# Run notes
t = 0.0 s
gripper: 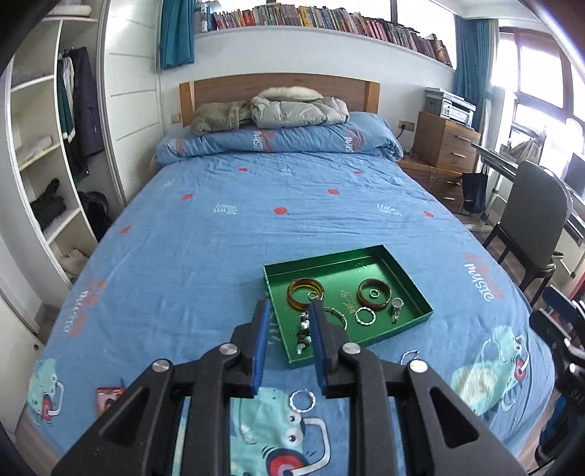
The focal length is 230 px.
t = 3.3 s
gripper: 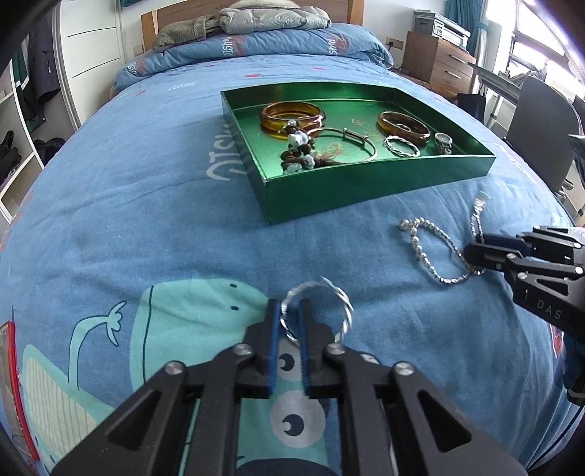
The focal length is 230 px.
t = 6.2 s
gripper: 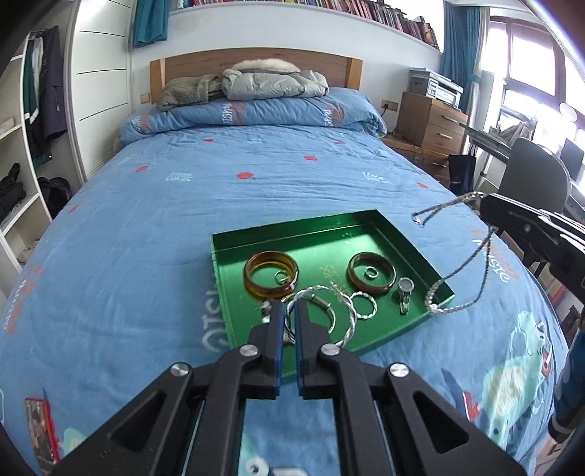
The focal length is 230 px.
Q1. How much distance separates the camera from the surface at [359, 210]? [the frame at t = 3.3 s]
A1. 6 inches.

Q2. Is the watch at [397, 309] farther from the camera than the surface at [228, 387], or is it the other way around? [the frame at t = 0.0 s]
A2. The watch at [397, 309].

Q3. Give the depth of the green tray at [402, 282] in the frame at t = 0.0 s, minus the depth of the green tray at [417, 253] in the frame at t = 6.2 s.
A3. 6 inches.

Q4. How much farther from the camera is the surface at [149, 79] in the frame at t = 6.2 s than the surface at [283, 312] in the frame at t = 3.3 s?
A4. 38 inches.

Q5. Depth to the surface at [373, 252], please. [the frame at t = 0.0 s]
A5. 21 inches.

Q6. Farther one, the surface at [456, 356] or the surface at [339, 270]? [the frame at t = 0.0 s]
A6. The surface at [339, 270].

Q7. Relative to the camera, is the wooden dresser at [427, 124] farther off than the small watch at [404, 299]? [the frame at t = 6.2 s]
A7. Yes.

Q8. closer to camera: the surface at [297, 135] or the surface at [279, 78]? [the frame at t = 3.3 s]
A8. The surface at [297, 135].

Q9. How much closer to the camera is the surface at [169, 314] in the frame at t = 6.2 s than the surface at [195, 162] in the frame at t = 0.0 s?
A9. 34 inches.

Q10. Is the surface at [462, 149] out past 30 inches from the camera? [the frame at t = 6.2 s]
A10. Yes.

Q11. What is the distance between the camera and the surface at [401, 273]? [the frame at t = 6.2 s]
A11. 13 inches.

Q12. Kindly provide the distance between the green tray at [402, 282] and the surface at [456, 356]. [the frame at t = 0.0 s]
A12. 8 inches.

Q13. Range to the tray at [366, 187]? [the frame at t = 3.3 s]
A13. 6 inches.

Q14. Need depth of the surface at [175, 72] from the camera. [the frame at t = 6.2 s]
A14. 42 inches.

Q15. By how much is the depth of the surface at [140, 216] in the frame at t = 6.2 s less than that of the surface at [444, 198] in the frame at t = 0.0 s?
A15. 49 inches.

